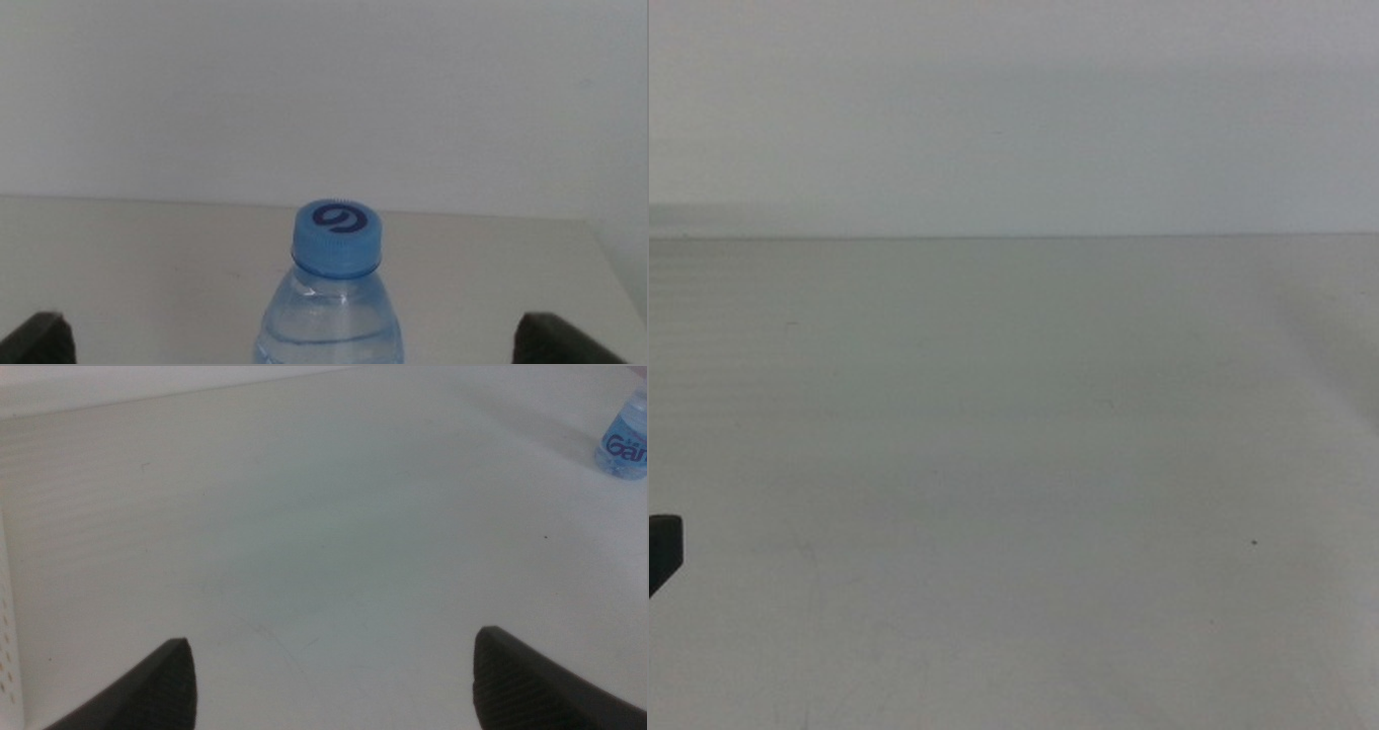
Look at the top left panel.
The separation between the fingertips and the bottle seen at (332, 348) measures 0.150 metres.
